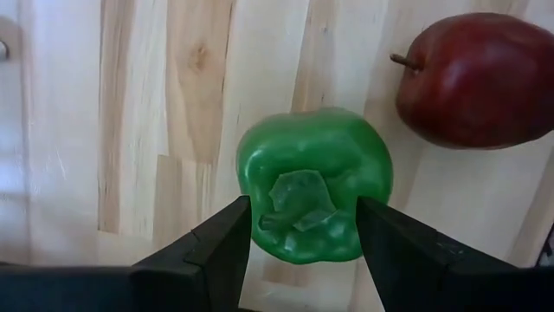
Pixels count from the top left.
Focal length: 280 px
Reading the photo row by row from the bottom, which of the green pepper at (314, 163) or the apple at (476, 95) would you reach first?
the green pepper
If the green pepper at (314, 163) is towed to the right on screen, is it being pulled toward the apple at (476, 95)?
yes
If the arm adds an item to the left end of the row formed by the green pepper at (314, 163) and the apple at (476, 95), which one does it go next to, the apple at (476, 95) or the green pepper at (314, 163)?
the green pepper
